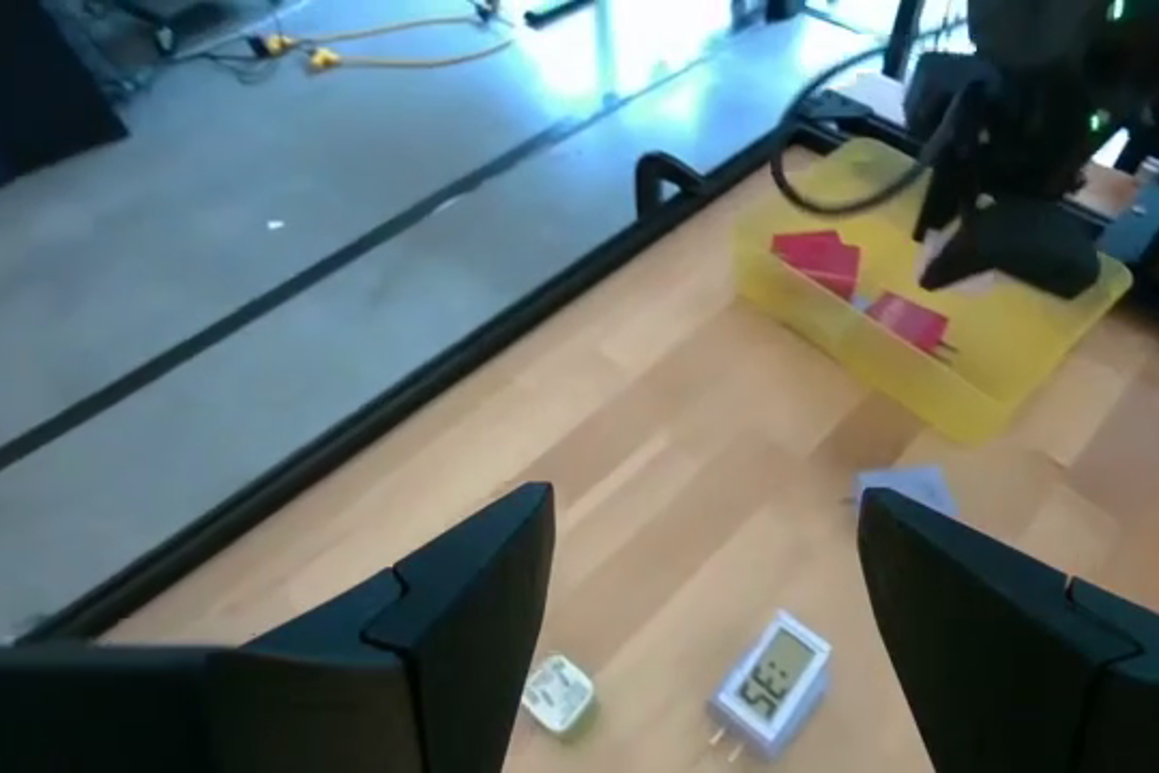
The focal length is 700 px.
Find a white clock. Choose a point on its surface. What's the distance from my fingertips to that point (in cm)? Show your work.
Where the fingertips would meet: pixel (703, 514), depth: about 11.0 cm
White clock: pixel (769, 696), depth: about 36.5 cm
Ahead = object depth - fingertip depth = 36.5 - 11.0 = 25.5 cm
Right of the fingertips: about 5.8 cm
Down from the fingertips: about 14.1 cm
Distance = sqrt(ahead^2 + right^2 + down^2) = sqrt(25.5^2 + 5.8^2 + 14.1^2) = 29.7 cm
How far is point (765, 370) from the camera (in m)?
0.551
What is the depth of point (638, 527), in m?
0.471
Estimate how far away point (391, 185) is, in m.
2.099
